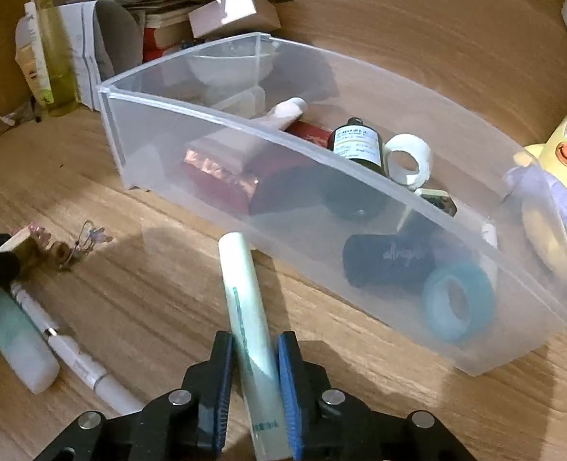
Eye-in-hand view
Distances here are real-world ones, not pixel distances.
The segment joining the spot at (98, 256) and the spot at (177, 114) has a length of 9.3 centimetres.
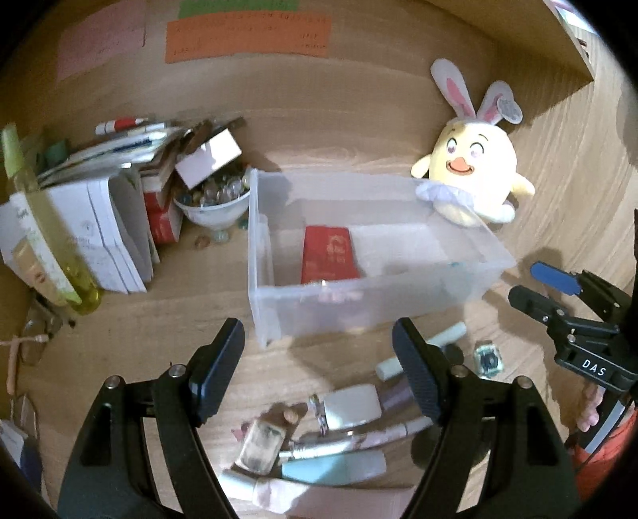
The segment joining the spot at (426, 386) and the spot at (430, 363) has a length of 0.8 centimetres.
